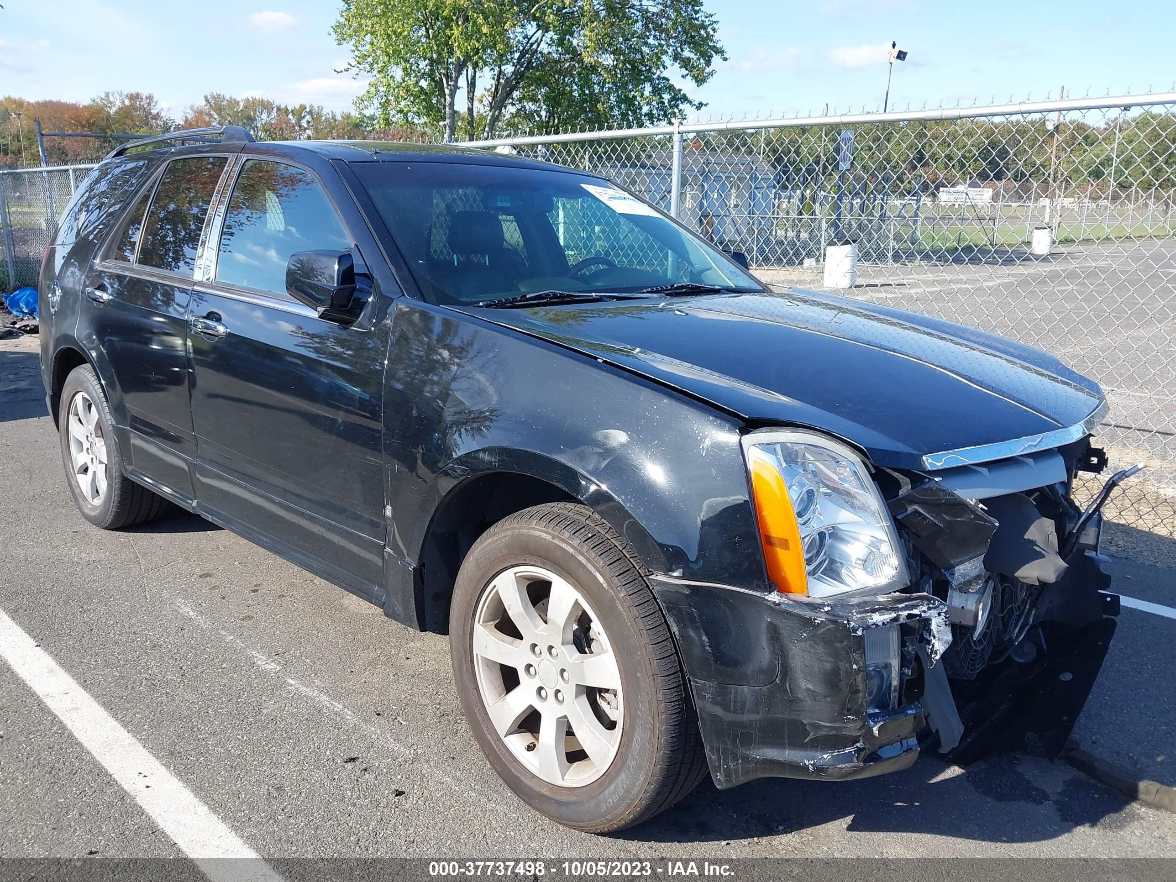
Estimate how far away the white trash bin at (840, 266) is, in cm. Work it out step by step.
Endpoints: (840, 244), (840, 288)
True size ≈ 30.3 cm
Size in pixels = 288 − 244 = 44 px
Focal length ≈ 960 px
Depth = focal length × true size / size in pixels = 960 × 30.3 / 44 = 661.1 cm
